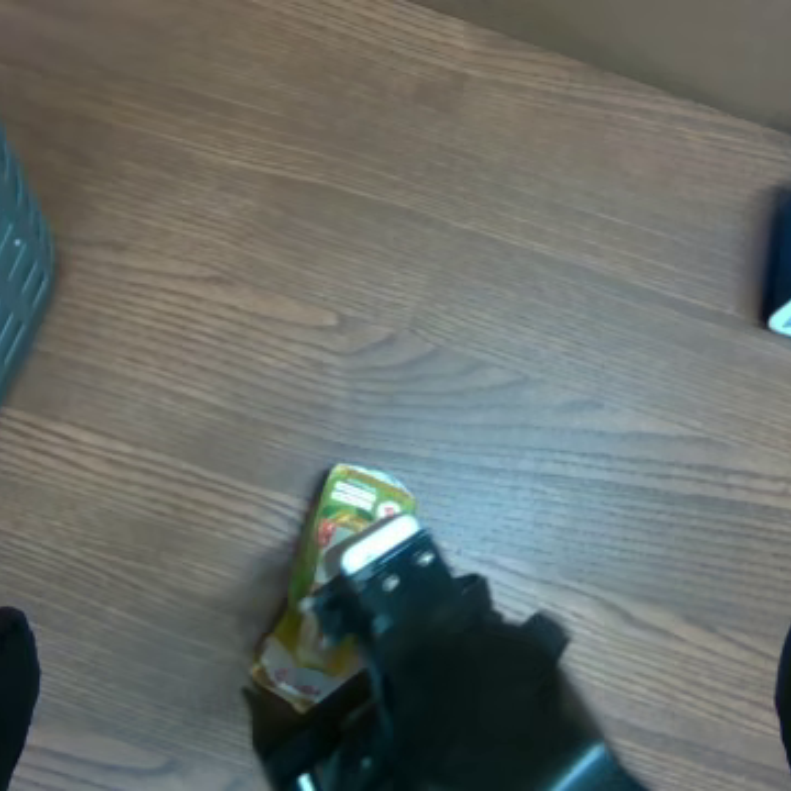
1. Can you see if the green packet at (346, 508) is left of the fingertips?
Yes
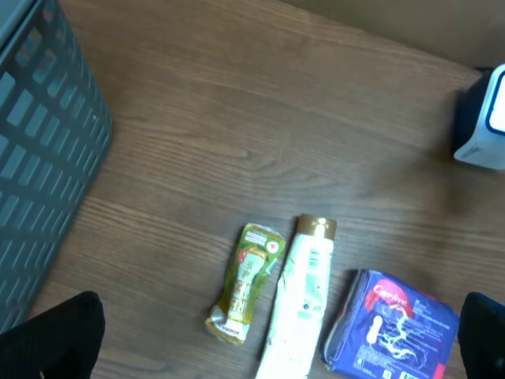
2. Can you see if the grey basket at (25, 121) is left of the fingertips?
Yes
